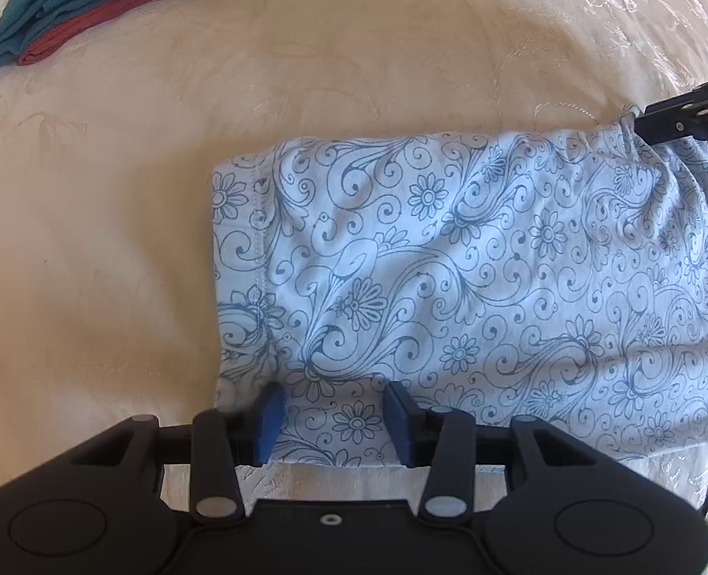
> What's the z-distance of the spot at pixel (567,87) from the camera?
It's roughly 17.6 cm from the lens.
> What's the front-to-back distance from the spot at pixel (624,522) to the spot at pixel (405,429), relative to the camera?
The spot at pixel (405,429) sits 5.5 cm further back.
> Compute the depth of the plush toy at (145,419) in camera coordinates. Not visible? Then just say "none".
none
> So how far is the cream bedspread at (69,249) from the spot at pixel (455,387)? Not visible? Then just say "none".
roughly 18.9 cm
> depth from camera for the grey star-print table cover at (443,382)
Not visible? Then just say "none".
none
